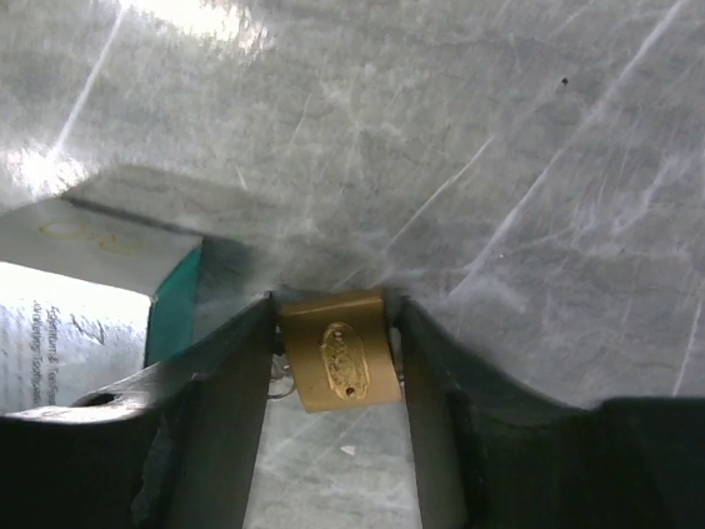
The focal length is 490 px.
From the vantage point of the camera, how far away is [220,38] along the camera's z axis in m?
0.12

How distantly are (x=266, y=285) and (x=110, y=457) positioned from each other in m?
0.10

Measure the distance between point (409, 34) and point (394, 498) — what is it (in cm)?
15.6

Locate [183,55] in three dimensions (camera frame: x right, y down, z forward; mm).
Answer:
(-44, -54, 124)

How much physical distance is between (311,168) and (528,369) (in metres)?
0.09

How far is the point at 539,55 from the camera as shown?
0.12 m

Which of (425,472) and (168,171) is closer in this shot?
(425,472)

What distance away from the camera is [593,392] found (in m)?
0.16

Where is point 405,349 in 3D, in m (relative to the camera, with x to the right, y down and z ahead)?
(0.015, 0.023, 0.135)

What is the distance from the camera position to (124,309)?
0.11 m

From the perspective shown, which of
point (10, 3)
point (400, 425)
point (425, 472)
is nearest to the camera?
point (425, 472)

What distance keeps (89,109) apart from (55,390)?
0.241 feet

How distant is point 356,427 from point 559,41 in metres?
0.13

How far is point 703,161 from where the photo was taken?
129 millimetres

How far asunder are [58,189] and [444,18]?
0.382ft

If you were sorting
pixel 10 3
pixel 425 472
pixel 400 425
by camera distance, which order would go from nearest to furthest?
pixel 425 472, pixel 10 3, pixel 400 425

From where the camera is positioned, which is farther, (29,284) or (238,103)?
(238,103)

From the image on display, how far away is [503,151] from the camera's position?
5.16 inches

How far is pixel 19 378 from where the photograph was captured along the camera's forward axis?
0.12 metres

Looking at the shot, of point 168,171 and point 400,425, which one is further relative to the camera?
point 400,425

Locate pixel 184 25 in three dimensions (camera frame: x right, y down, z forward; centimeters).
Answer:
(-4.3, -6.0, 12.2)

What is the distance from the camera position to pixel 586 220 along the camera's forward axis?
13.7 centimetres

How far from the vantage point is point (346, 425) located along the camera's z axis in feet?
0.56
